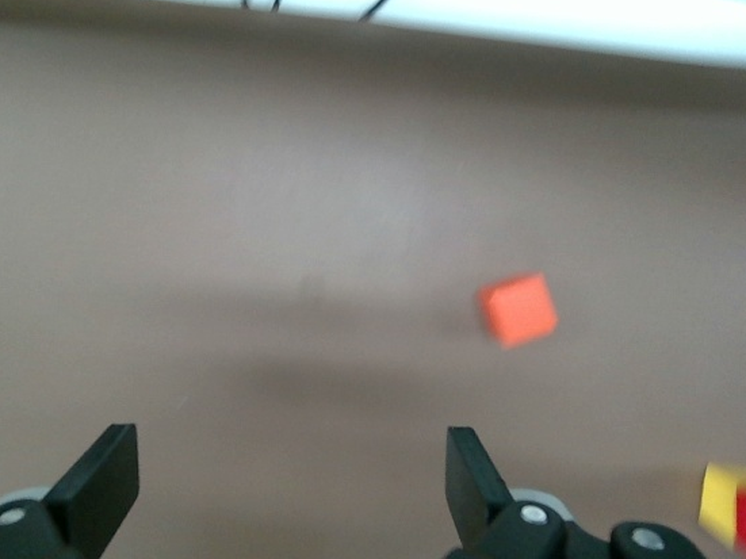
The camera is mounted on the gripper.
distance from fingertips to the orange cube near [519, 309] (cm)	36.5
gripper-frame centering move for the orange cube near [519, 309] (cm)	right: 18.6, then down: 2.9
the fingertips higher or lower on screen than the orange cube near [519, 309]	lower
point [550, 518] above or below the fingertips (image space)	below
